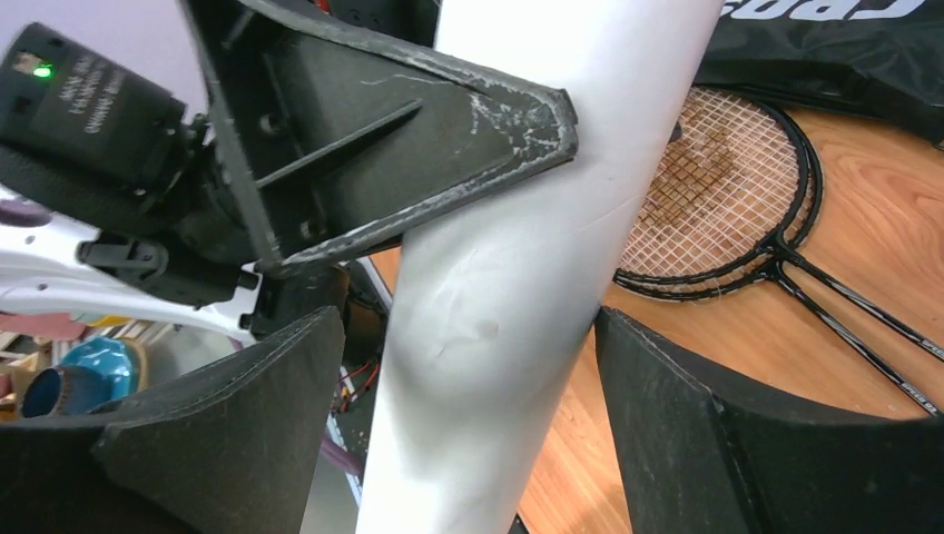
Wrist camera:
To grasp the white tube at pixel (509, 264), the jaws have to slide right.
